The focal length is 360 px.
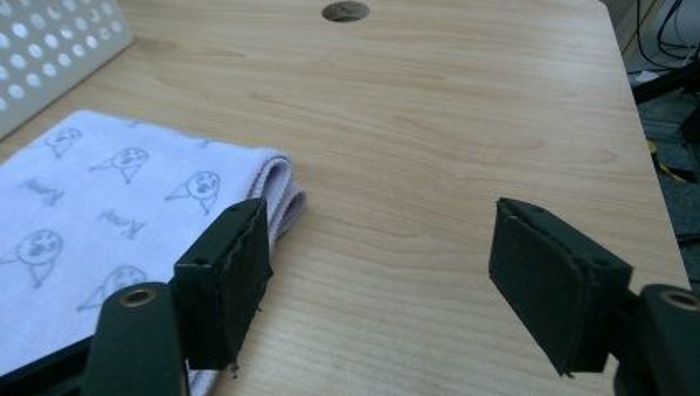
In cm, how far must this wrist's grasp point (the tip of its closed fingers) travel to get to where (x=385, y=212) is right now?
8.9

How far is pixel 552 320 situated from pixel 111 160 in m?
0.22

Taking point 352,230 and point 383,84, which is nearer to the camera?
point 352,230

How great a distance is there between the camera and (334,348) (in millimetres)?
156

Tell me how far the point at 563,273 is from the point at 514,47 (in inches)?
11.54

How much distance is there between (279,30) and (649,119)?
134.9cm

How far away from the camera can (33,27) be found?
0.26 meters

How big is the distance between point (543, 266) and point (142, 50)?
37.8cm

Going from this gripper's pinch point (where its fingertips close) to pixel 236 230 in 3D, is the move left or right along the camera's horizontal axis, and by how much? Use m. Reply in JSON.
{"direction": "left", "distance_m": 0.034}

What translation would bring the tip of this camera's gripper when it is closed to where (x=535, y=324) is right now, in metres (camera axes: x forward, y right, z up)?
(-0.033, 0.033, -0.020)

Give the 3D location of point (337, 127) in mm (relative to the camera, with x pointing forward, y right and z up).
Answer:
(248, -7, 49)

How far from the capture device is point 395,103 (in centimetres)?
26.3

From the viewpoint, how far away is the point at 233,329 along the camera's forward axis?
7.3cm

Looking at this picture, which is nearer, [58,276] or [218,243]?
[218,243]

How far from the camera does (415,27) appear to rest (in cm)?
33.5

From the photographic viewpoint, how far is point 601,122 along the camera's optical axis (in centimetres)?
23.9

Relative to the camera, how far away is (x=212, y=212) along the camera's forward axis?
6.85 inches

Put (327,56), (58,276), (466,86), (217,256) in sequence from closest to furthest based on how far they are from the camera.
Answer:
(217,256), (58,276), (466,86), (327,56)

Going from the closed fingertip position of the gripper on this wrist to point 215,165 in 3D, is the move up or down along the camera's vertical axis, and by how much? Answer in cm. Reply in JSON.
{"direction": "up", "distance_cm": 2.6}

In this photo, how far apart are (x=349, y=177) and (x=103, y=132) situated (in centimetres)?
14.9

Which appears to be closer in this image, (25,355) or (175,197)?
(25,355)

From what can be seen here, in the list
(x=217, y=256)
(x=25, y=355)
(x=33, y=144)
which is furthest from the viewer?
(x=33, y=144)

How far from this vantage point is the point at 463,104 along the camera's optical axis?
0.846 feet

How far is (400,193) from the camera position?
0.21 meters

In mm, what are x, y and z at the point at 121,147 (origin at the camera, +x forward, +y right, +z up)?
(203, -130, 29)

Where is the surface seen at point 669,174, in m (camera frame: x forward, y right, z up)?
(1.025, 0.925, 0.072)

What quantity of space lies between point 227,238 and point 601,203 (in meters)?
0.21
